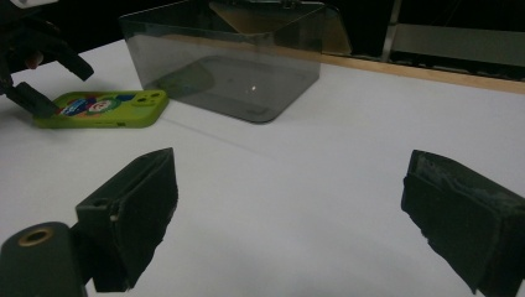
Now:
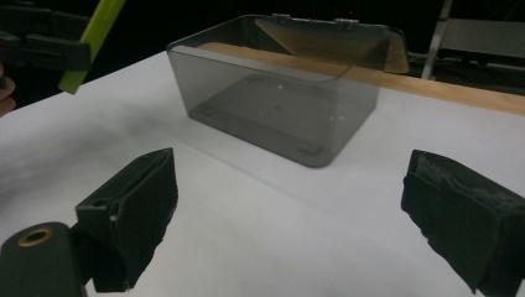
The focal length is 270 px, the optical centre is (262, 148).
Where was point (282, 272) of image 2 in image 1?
[224, 200]
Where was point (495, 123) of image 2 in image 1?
[417, 87]
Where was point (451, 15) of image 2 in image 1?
[399, 20]
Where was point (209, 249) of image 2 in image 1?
hidden
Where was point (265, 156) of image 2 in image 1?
[216, 118]
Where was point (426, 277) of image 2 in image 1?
[347, 194]
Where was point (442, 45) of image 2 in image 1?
[394, 47]
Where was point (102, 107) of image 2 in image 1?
[55, 85]
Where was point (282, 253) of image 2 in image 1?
[225, 187]
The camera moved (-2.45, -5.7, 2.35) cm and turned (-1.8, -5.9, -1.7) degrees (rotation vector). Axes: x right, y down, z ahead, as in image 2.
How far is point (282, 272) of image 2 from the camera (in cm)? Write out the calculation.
Same point in image 1: (224, 200)
Lens distortion: small
Without the rotation = (224, 200) rotated by (1.8, 5.9, 1.7) degrees = (251, 190)
Disparity in y = 190 - 272 = -82 px
Pixels from centre = 190 - 148 = 42 px
Depth = (focal length * move down - pixels from centre * move ahead) / disparity = (270 * (-5.7) - 42 * 2.35) / (-82) = (-1539 - 98.7) / (-82) = -1637.7 / (-82) = 20.0 cm
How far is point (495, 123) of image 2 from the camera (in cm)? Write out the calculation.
Same point in image 1: (417, 87)
Lens distortion: small
Without the rotation = (417, 87) rotated by (1.8, 5.9, 1.7) degrees = (460, 79)
Disparity in y = 79 - 123 = -44 px
Pixels from centre = 79 - 148 = -69 px
Depth = (focal length * move down - pixels from centre * move ahead) / disparity = (270 * (-5.7) - (-69) * 2.35) / (-44) = (-1539 - (-162.15)) / (-44) = -1376.85 / (-44) = 31.3 cm
